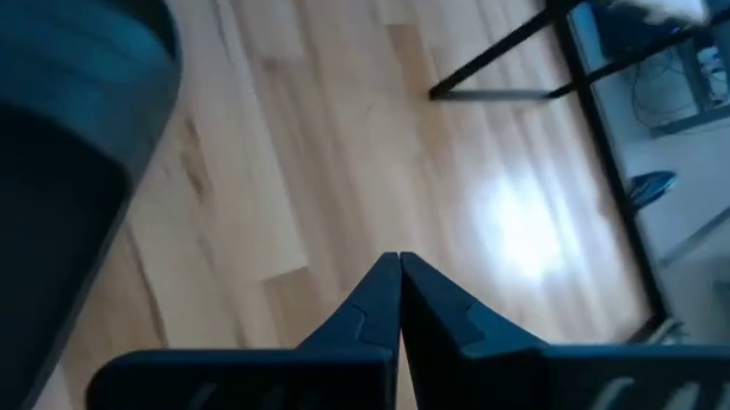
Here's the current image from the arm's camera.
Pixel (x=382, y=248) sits 28.4 cm from the camera.
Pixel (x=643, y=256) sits 47.4 cm from the camera.
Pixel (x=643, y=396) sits 3.5 cm from the camera.
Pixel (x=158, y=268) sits 20.6 cm from the camera.
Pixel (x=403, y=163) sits 31.2 cm from the camera.
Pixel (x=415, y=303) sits 8.3 cm from the camera.
